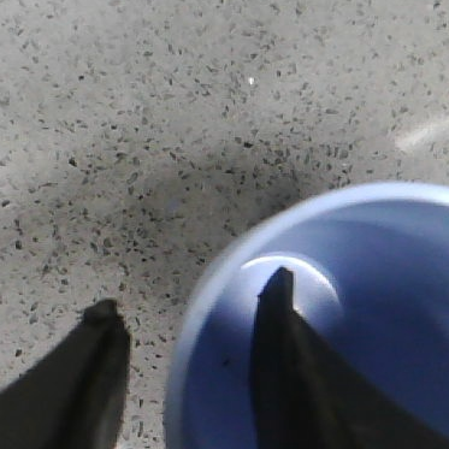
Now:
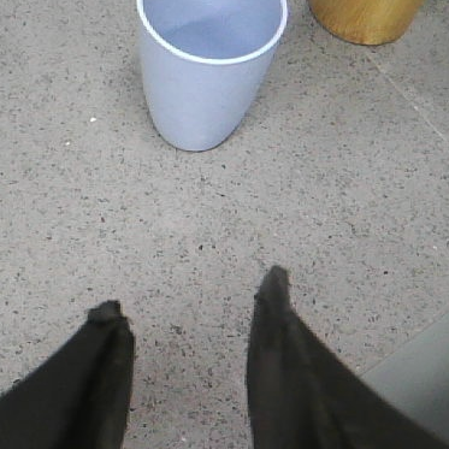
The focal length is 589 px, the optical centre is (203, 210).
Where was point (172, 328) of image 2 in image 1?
out of view
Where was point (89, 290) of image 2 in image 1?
out of view
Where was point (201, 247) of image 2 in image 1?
out of view
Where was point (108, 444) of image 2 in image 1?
on the gripper
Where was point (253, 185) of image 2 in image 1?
out of view
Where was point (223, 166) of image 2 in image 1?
hidden
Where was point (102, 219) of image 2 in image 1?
out of view
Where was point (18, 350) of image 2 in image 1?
out of view
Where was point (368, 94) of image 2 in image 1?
out of view
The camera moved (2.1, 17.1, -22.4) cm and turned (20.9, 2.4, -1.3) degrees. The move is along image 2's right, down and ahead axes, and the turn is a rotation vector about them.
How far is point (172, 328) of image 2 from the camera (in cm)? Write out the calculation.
Match in image 1: out of view, so can't triangulate
Depth by eye ≈ 33.6 cm
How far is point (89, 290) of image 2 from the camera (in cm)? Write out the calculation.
Match in image 1: out of view, so can't triangulate
Depth by eye ≈ 34.1 cm
